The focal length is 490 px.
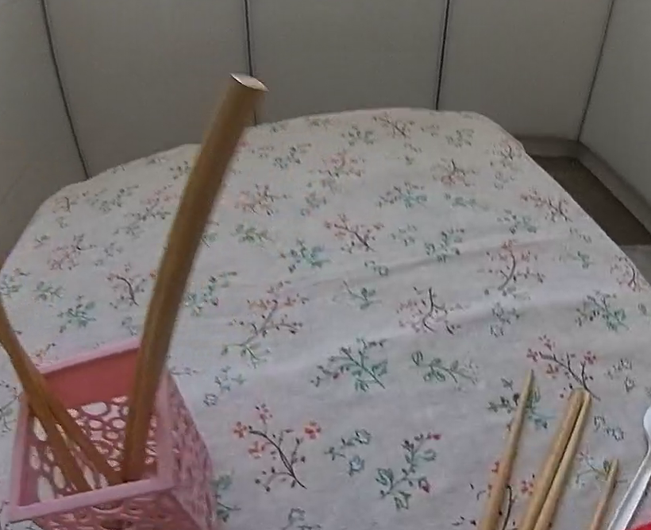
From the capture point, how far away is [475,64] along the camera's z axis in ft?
3.372

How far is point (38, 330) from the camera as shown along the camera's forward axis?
0.374 metres

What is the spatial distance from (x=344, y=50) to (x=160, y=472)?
0.980 meters

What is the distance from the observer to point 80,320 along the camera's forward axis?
1.243ft

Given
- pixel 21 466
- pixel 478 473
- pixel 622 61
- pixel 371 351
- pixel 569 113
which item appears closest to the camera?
pixel 21 466

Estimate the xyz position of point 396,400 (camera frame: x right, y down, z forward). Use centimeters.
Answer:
(4.4, 8.4, 29.5)

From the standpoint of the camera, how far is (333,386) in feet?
0.998

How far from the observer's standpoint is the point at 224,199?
19.26 inches

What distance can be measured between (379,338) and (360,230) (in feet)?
0.435

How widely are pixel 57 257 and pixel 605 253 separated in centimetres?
53.2

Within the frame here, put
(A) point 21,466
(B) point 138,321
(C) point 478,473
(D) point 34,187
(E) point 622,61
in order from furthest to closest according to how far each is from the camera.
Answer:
(E) point 622,61 → (D) point 34,187 → (B) point 138,321 → (C) point 478,473 → (A) point 21,466

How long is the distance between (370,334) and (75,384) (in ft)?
0.661

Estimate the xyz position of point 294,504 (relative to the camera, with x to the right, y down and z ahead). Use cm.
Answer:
(-2.0, 12.9, 24.5)

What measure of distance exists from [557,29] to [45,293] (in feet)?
3.679

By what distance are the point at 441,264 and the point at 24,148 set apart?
0.764m

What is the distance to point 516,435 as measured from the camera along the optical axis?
26.6cm

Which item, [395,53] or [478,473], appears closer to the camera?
[478,473]

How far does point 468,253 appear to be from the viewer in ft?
1.339

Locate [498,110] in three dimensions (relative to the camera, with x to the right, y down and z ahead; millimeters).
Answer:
(395, -399, 1111)

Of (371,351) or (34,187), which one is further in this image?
(34,187)

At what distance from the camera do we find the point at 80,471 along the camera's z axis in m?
0.202

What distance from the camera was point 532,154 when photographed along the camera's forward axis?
120.9cm

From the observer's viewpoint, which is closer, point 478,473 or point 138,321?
point 478,473
